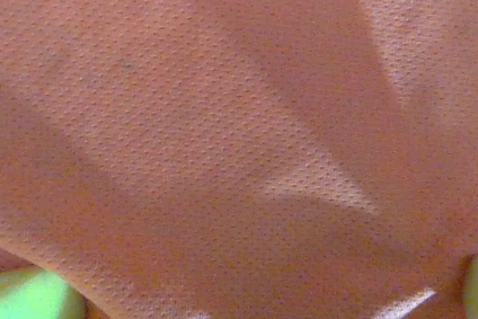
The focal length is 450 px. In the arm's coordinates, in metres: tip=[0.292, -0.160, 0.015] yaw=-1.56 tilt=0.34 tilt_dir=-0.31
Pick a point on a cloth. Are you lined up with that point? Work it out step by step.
Cloth: pixel (242, 88)
Spot straight below the gripper: (261, 280)
Error right in the image ~ -0.004 m
Error up in the image ~ 0.041 m
Image right, in the arm's axes = (cos(yaw), sin(yaw)) = (cos(-1.56), sin(-1.56)) = (0.011, -1.000)
Image up, in the arm's axes = (-sin(yaw), cos(yaw)) = (1.000, 0.011)
Move = error right * image right + error up * image up = -0.004 * (0.011, -1.000) + 0.041 * (1.000, 0.011) = (0.041, 0.004) m
Target = tip + move = (0.292, -0.160) + (0.041, 0.004) = (0.333, -0.156) m
Length of the move = sqrt(0.041**2 + 0.004**2) = 0.041 m
Lined up (within 0.02 m)? 0.041 >= 0.02, so no
